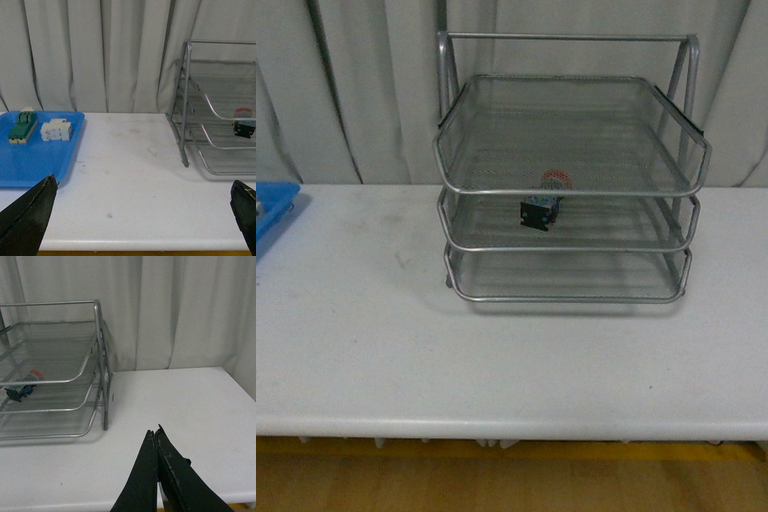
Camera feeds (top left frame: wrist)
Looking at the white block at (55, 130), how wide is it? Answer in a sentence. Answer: The white block at (55, 130) is roughly 8.0 cm across.
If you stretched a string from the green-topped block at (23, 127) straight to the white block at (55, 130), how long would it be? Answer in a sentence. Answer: Between the green-topped block at (23, 127) and the white block at (55, 130), the distance is 9.8 cm.
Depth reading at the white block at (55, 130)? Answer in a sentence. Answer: The white block at (55, 130) is at a depth of 56.9 cm.
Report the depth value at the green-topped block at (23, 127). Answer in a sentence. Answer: The photo places the green-topped block at (23, 127) at a depth of 58.9 cm.
